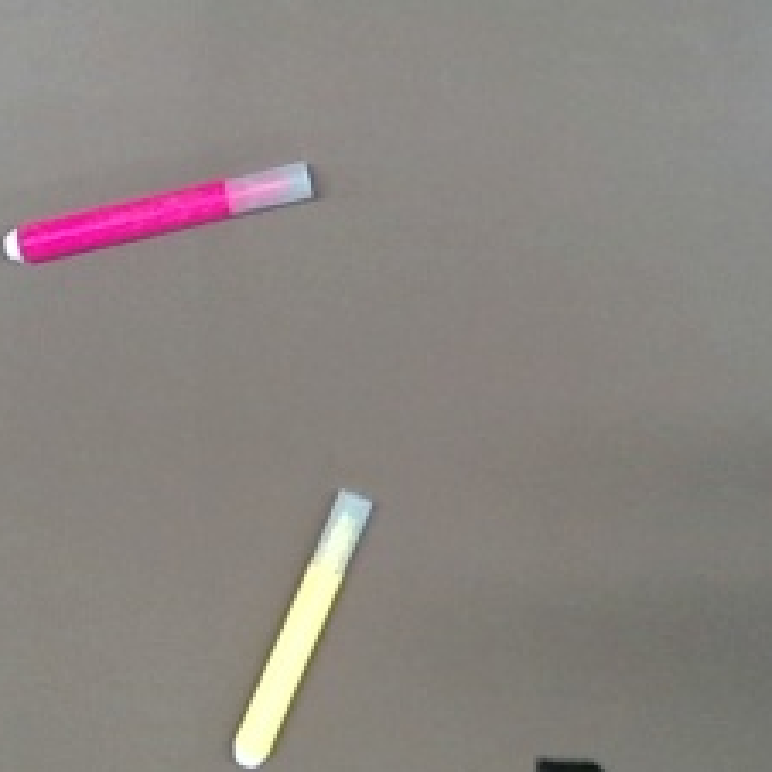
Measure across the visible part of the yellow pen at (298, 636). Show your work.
Real size: about 13.5 cm
Endpoints: (243, 768), (357, 497)
Size in the image = sqrt((357 - 243)^2 + (768 - 497)^2) = 294 px
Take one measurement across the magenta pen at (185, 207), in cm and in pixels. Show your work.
Real size: about 13.7 cm
Endpoints: (5, 250), (314, 177)
Size in the image = sqrt((314 - 5)^2 + (250 - 177)^2) = 318 px
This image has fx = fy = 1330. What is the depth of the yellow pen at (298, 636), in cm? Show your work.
Distance = focal length * real size / size in the image = 1330 * 13.5 / 294 = 61.1 cm
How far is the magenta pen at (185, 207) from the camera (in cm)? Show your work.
Distance = focal length * real size / size in the image = 1330 * 13.7 / 318 = 57.3 cm
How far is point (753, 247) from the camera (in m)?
0.566
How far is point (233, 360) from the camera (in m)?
0.578
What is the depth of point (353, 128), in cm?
56.5
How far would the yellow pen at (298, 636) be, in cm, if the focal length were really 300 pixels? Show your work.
Distance = focal length * real size / size in the image = 300 * 13.5 / 294 = 13.8 cm
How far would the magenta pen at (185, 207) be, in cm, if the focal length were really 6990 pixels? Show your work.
Distance = focal length * real size / size in the image = 6990 * 13.7 / 318 = 301.1 cm
